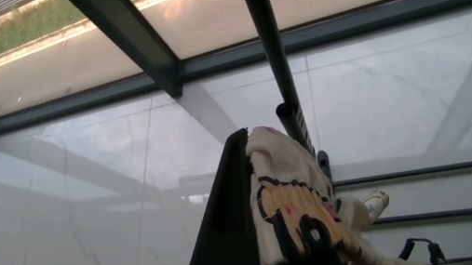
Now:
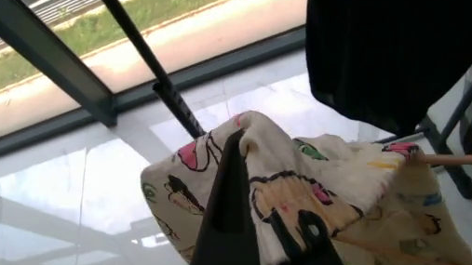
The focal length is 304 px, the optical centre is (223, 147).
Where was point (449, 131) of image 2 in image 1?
out of view
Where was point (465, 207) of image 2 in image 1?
out of view
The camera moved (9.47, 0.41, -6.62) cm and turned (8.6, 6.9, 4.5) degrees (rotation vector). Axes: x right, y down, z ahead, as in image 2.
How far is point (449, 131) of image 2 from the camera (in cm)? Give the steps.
In image 1: out of view, so can't triangulate
Estimated depth ≈ 75.1 cm
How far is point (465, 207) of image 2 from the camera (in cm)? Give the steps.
In image 1: out of view, so can't triangulate
Estimated depth ≈ 77.0 cm
